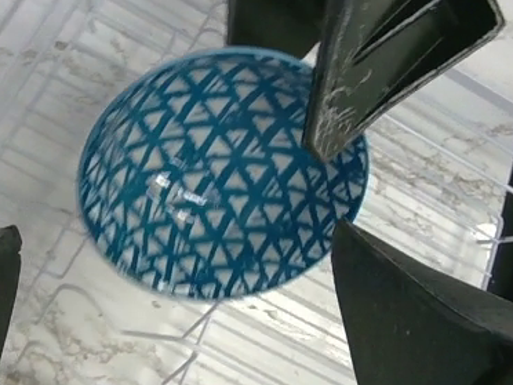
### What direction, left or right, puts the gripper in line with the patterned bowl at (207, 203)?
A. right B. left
A. right

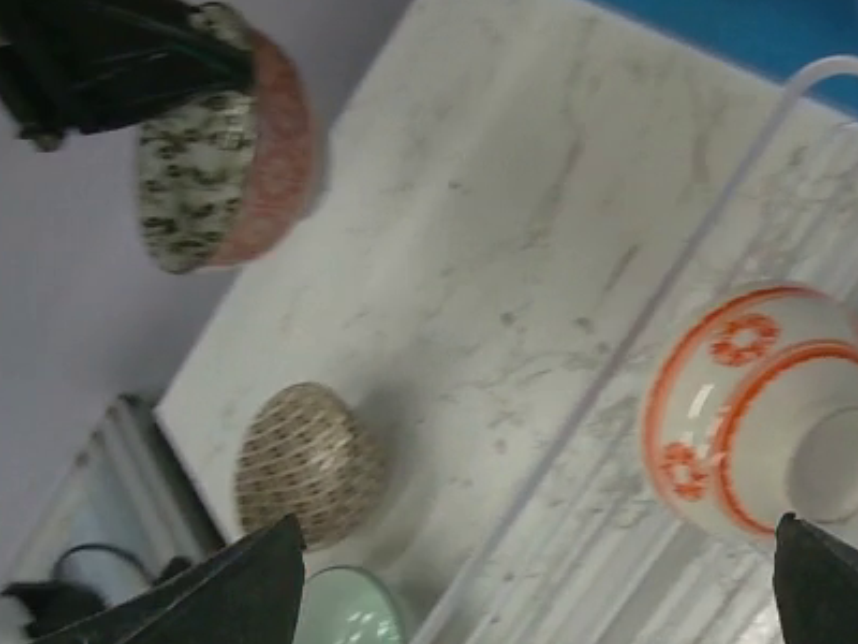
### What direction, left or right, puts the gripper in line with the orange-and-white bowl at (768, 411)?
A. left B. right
B. right

